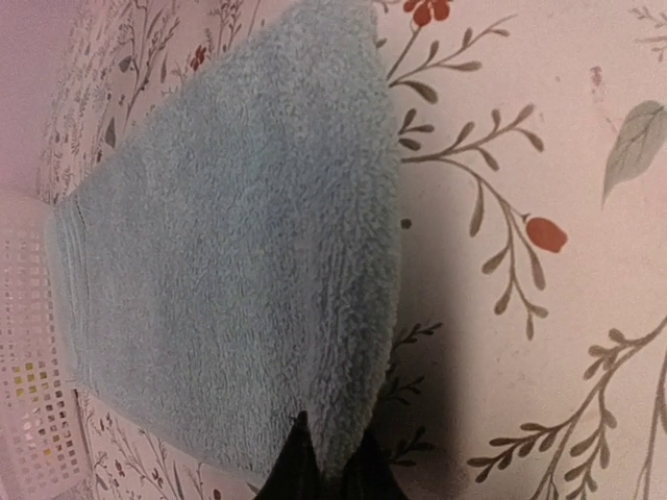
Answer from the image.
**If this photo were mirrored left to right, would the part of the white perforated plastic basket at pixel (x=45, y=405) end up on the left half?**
No

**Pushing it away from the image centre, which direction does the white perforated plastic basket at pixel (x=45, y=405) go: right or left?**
Left

